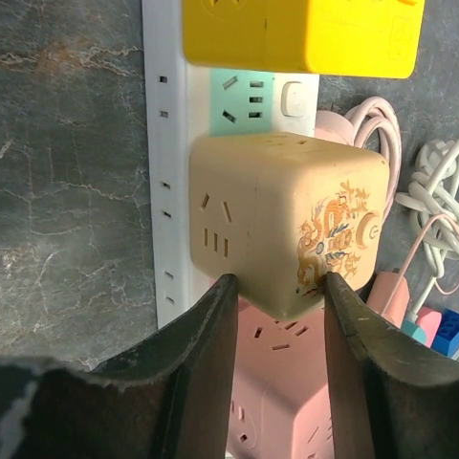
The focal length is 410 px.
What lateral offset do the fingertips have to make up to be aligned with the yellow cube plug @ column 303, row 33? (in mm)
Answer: right 7 mm
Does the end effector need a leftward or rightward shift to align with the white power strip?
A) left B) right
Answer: A
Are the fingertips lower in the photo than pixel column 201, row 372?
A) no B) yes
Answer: A
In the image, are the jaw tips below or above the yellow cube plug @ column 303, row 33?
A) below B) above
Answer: A
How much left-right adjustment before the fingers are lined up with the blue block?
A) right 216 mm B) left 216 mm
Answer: A
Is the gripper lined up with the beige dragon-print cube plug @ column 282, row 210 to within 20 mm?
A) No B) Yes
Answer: A
